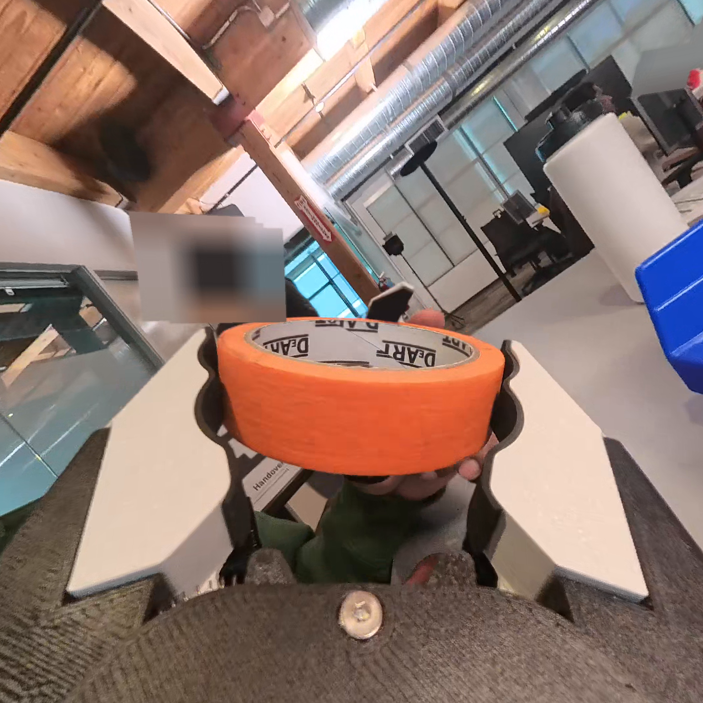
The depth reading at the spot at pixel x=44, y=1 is 2.1 m.
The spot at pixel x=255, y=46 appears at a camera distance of 2.9 m.
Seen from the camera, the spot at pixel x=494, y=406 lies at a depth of 0.1 m.
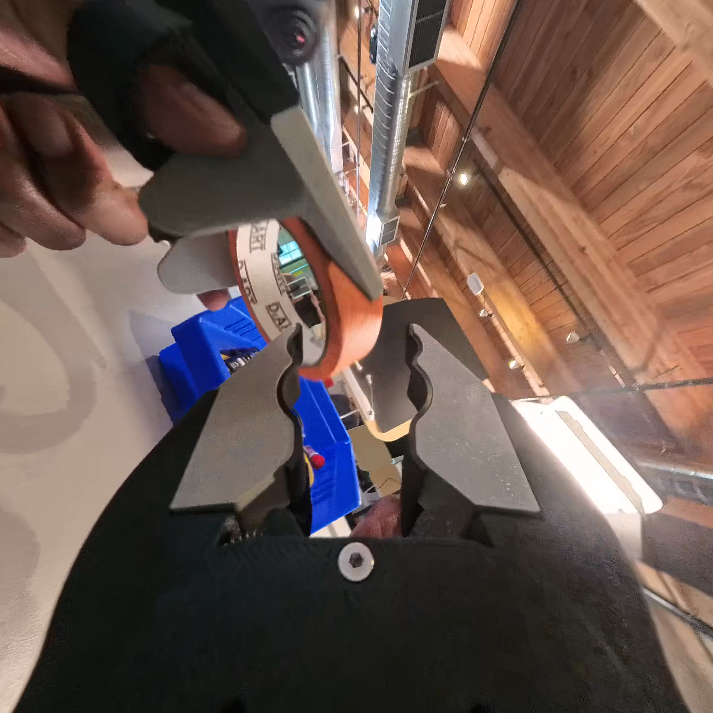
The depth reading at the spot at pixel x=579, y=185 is 2.4 m.
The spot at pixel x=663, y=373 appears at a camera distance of 2.2 m.
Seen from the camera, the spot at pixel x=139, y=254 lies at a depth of 0.3 m.
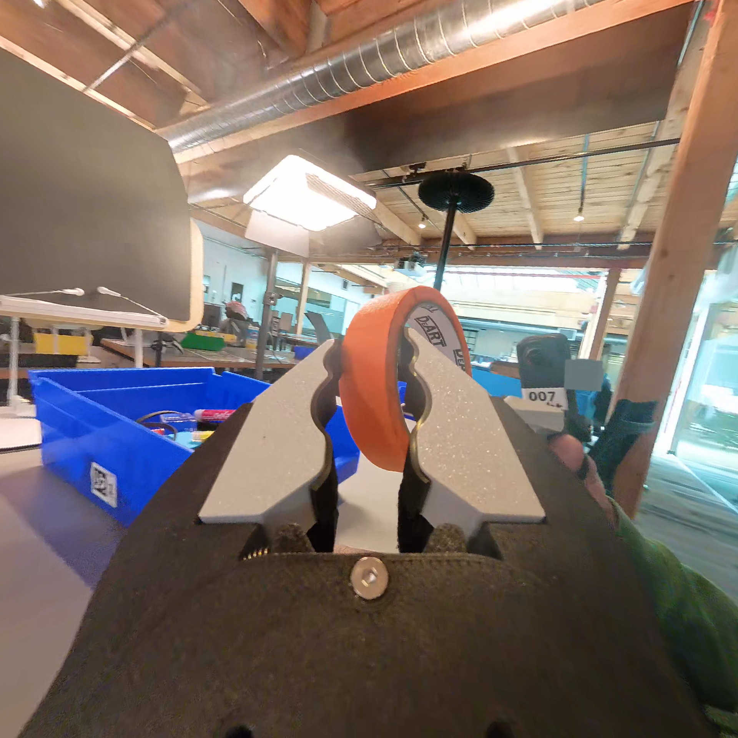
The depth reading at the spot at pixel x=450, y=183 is 1.6 m.
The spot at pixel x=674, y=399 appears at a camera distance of 4.6 m.
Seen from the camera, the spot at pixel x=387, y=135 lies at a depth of 2.4 m.
